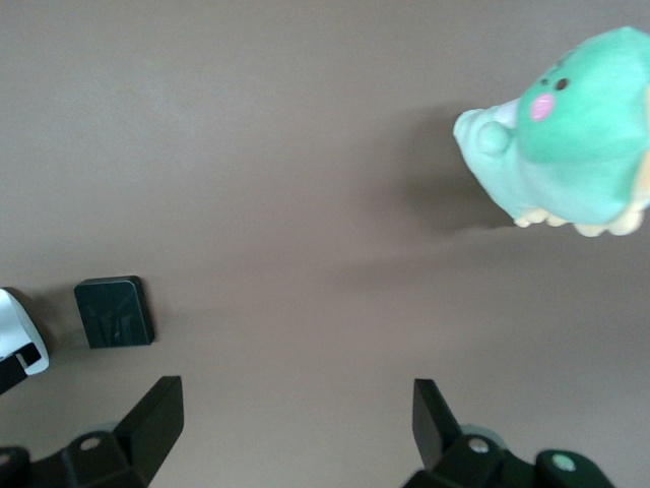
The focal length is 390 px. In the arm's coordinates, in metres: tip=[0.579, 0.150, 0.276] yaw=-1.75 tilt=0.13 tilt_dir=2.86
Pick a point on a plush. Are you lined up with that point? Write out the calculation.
Plush: pixel (568, 137)
Going straight down, the gripper lands at: (318, 238)
Error right in the image ≈ 0.167 m
Error up in the image ≈ 0.104 m
Image right, in the arm's axes = (cos(yaw), sin(yaw)) = (cos(-1.75), sin(-1.75)) = (-0.178, -0.984)
Image up, in the arm's axes = (-sin(yaw), cos(yaw)) = (0.984, -0.178)
Move = error right * image right + error up * image up = 0.167 * (-0.178, -0.984) + 0.104 * (0.984, -0.178) = (0.073, -0.183) m
Target = tip + move = (0.579, 0.150) + (0.073, -0.183) = (0.652, -0.033) m
Length of the move = sqrt(0.073^2 + (-0.183)^2) = 0.197 m
Lined up (within 0.02 m)? 0.197 >= 0.02, so no
